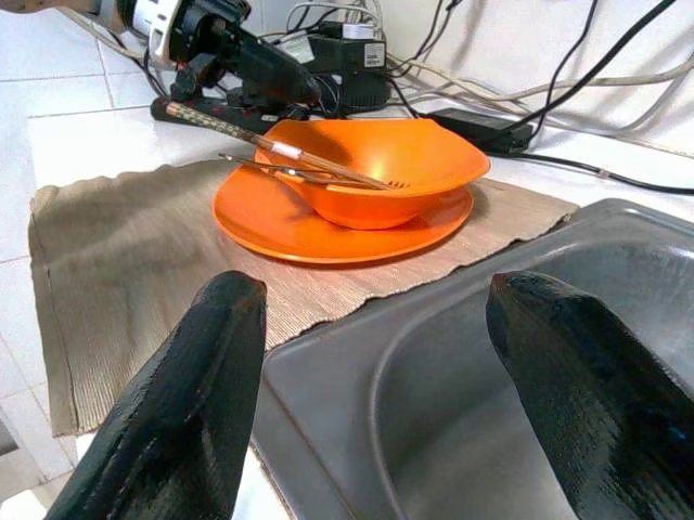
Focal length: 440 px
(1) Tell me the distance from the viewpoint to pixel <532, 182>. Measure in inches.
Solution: 18.3 in
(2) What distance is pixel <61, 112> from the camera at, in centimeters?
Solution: 68.4 cm
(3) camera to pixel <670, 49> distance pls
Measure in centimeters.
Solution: 40.9 cm
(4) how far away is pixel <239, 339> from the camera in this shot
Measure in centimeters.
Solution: 7.7 cm
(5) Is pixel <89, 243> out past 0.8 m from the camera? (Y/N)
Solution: N
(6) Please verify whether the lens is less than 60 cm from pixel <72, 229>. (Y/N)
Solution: Y
